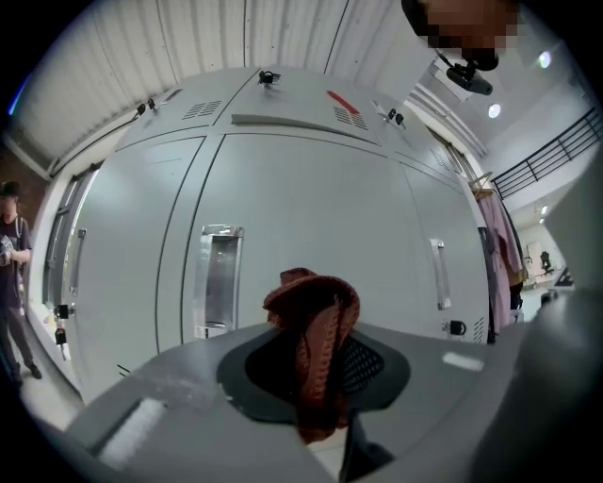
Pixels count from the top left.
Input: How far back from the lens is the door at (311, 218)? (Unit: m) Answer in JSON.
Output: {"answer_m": 0.147}
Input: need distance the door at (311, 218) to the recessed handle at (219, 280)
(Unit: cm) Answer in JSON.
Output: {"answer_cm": 10.8}
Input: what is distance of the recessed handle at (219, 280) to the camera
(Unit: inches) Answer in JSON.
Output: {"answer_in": 4.5}
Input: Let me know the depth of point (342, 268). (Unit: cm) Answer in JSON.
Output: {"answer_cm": 13.8}
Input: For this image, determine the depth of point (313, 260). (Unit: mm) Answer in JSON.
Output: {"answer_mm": 135}
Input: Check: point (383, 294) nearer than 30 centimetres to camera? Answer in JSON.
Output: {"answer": true}
